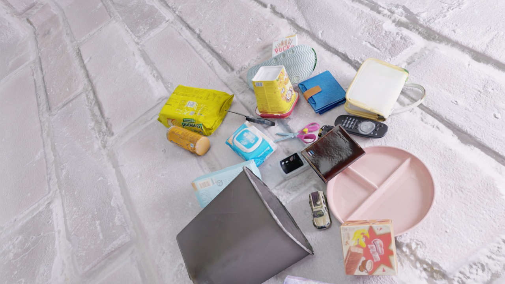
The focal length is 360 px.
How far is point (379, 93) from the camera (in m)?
0.91
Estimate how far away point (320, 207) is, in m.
0.81
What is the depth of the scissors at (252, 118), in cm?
106.5
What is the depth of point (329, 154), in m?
0.85
